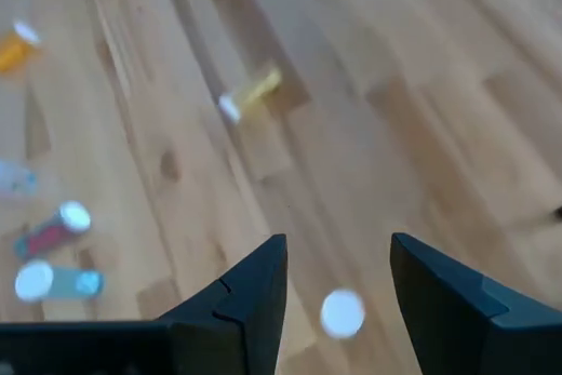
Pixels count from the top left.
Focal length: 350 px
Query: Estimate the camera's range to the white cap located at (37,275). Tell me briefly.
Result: Maybe 10 inches.
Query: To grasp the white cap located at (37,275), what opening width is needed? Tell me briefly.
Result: The white cap located at (37,275): about 1 inch.
